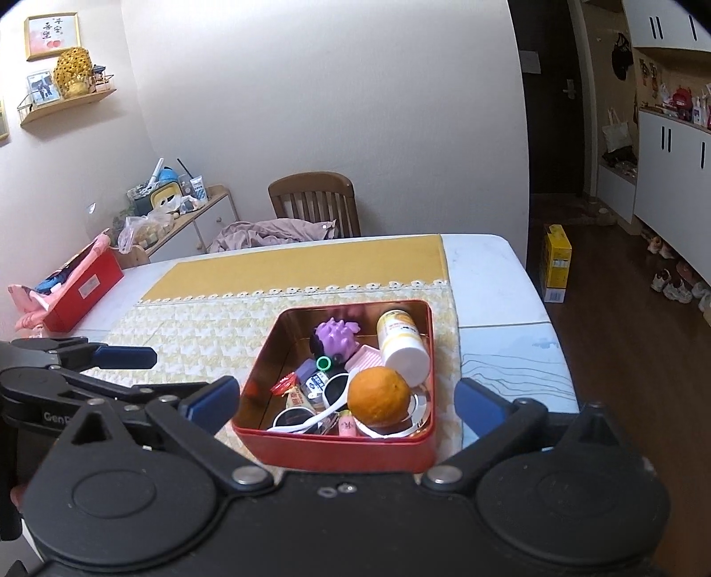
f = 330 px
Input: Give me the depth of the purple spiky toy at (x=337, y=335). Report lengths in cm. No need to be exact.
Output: 37 cm.
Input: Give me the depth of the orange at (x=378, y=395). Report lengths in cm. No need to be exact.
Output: 25 cm.
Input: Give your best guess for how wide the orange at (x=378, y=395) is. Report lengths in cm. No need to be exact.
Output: 5 cm.
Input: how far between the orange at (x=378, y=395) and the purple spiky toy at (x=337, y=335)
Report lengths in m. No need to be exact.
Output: 0.13 m.
